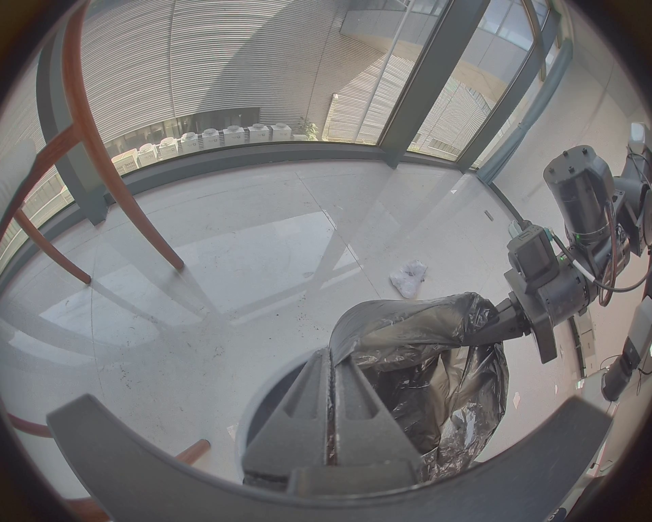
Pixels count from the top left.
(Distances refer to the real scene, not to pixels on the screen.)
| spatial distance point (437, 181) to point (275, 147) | 1.17 m |
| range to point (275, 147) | 0.67 m |
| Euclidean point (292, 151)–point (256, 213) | 0.38 m |
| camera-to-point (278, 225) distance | 0.53 m |
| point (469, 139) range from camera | 1.30 m |
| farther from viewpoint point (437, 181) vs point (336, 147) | point (437, 181) |
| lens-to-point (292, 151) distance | 0.69 m |
